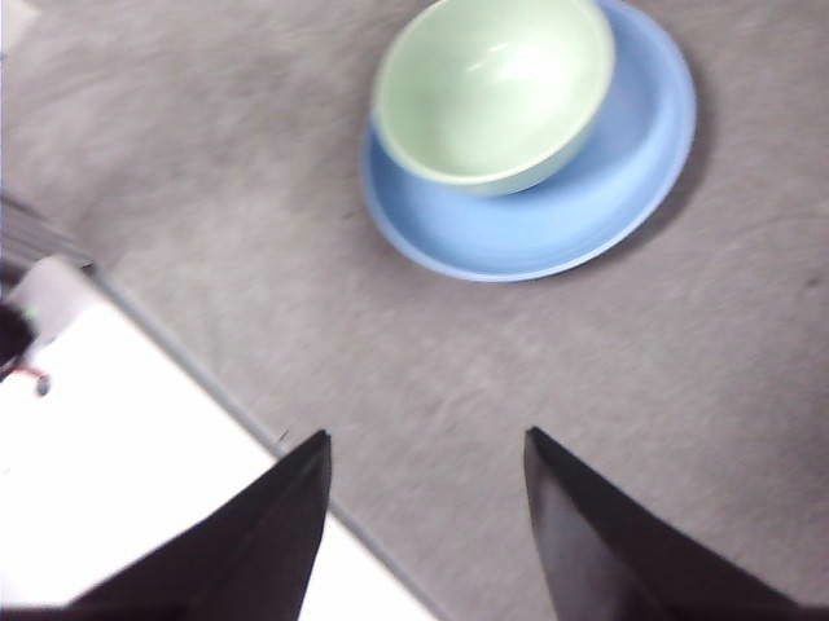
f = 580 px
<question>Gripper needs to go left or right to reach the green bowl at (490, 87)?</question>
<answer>right</answer>
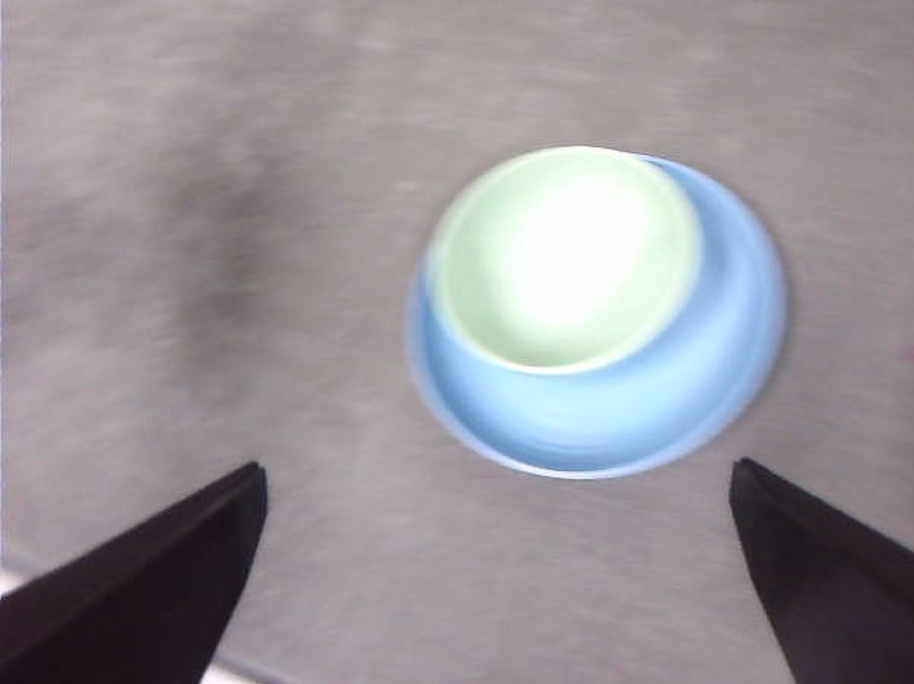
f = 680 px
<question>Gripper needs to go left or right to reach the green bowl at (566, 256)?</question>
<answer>right</answer>
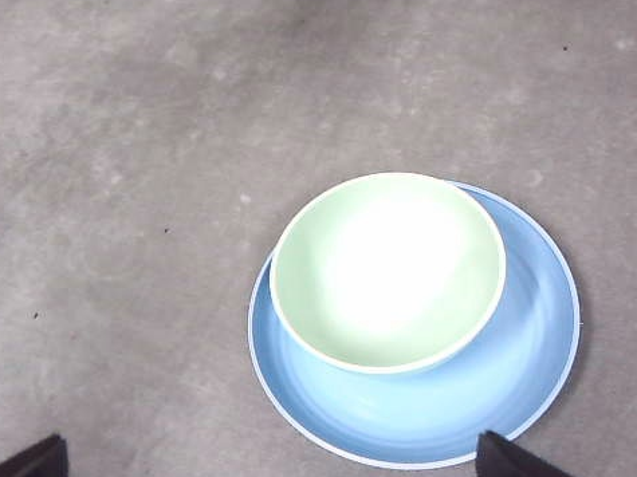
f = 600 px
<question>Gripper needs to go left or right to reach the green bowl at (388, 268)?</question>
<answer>right</answer>
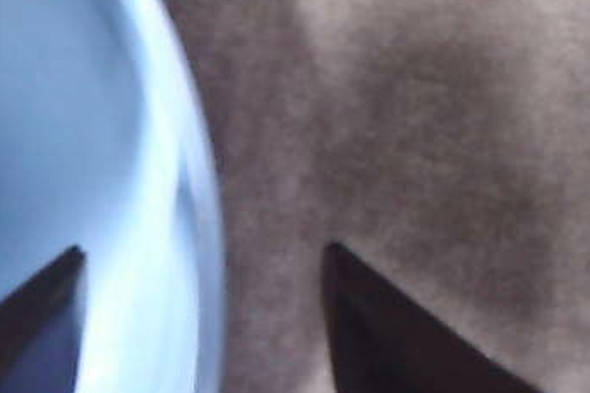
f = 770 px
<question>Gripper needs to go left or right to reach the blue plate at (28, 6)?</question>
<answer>left</answer>
